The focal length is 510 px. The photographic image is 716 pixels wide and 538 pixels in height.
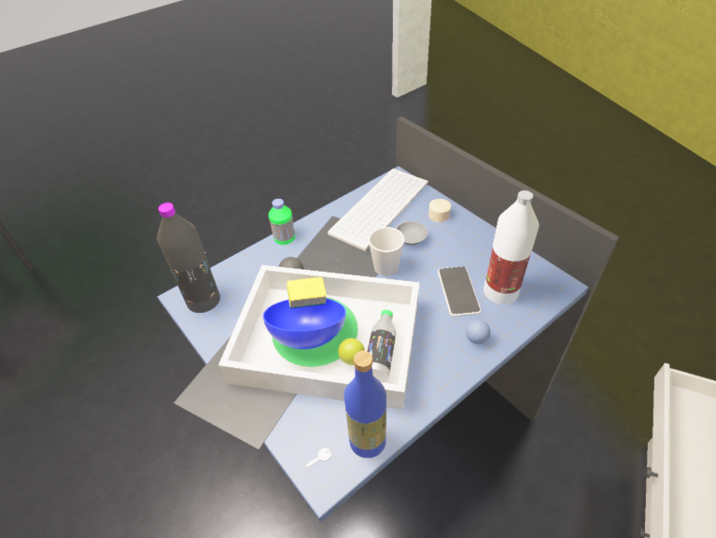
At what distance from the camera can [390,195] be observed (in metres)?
1.553

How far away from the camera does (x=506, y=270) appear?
1184 millimetres

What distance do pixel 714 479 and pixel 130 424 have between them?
6.064 feet

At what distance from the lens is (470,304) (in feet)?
4.140

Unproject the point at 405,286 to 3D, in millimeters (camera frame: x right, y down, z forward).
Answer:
(115, 42, 1224)

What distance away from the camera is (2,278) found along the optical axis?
2414 millimetres

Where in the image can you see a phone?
(458, 291)

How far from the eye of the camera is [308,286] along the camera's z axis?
1.207 metres

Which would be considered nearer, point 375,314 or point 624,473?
point 375,314

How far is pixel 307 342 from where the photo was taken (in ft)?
3.567

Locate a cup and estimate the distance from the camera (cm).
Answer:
(386, 242), 135.0 cm

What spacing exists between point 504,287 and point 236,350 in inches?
25.58

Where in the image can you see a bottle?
(366, 409)

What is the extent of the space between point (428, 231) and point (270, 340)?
560 mm

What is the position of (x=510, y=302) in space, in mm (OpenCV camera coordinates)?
(381, 83, 1267)

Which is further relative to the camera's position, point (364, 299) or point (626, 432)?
point (626, 432)

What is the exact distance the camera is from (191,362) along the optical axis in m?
2.044

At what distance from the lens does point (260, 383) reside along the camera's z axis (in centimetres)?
111.2

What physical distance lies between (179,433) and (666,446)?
1.542 m

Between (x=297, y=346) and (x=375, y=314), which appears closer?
(x=297, y=346)
